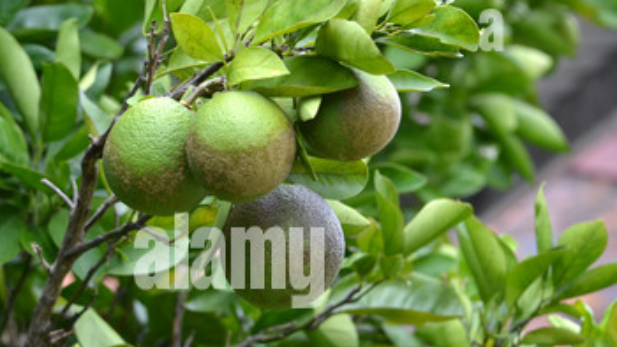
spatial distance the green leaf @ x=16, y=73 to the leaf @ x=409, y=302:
31 centimetres.
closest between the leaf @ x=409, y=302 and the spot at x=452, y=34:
The spot at x=452, y=34.
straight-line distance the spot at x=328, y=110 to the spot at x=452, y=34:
8 centimetres.
